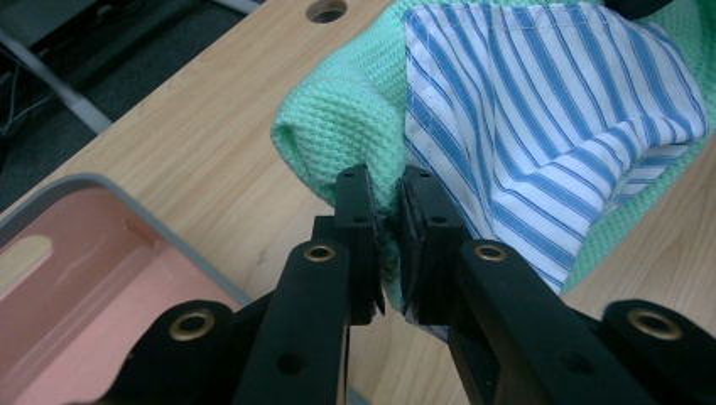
- Which is further into the scene, the spot at [610, 291] or the spot at [178, 199]?
1. the spot at [610, 291]
2. the spot at [178, 199]
- 2
- What's the distance to the spot at [380, 189] from the camera position?
1. 100mm
2. 61mm
- 1
- Checking: how far is the spot at [24, 86] from the spot at [10, 243]?
1. 1778mm
2. 3770mm
3. 7995mm
- 1
- Next, the distance between the spot at [610, 291] and the spot at [93, 242].
1. 653mm
2. 362mm
- 2
- what depth is the spot at [483, 147] at
1. 250mm
2. 114mm
- 2
- Which is farther from the spot the photo was taken from, the spot at [24, 86] or the spot at [10, 243]?
1. the spot at [10, 243]
2. the spot at [24, 86]
- 2
